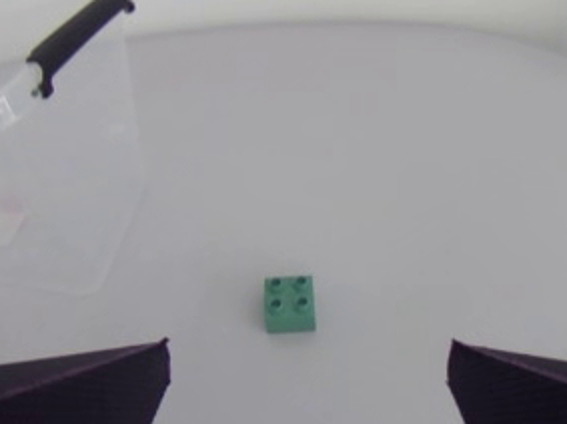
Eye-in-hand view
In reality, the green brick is 0.031 m wide.
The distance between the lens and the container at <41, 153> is 0.224 m.
